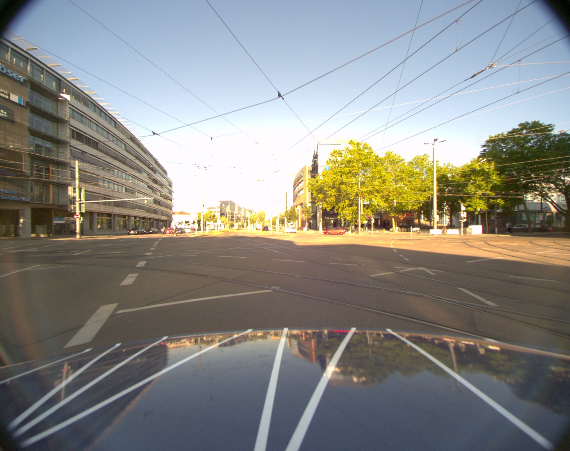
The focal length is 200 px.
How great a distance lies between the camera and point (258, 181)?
1791 centimetres

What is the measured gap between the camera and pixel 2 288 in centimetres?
553

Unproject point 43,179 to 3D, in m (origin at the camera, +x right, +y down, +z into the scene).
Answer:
(-33.53, -6.70, 27.63)

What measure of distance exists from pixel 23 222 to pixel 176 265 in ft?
115

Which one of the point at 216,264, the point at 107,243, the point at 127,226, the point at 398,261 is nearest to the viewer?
the point at 216,264

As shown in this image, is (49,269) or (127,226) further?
(127,226)

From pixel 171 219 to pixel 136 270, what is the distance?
80.9 meters

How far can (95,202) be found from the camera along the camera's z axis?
36156mm

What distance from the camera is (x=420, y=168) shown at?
2004 inches

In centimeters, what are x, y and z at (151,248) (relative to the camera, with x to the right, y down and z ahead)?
(-1036, 157, 1539)

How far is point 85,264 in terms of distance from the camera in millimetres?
8887

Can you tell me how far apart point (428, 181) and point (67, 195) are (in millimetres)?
70599

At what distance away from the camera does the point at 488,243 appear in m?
17.9

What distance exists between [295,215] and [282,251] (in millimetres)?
49701

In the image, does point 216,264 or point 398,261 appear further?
point 398,261

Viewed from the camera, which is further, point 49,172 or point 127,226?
point 127,226

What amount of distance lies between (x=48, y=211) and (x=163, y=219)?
154ft

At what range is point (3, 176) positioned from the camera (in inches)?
935

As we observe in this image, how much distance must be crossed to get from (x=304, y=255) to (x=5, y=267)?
13231mm

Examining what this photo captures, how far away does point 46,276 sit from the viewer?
680cm

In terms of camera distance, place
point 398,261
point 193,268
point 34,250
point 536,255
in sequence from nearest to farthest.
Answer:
1. point 193,268
2. point 398,261
3. point 536,255
4. point 34,250

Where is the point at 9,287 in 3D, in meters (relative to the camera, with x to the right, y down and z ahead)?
(-7.80, 1.67, 5.65)

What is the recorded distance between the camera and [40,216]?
3052 cm
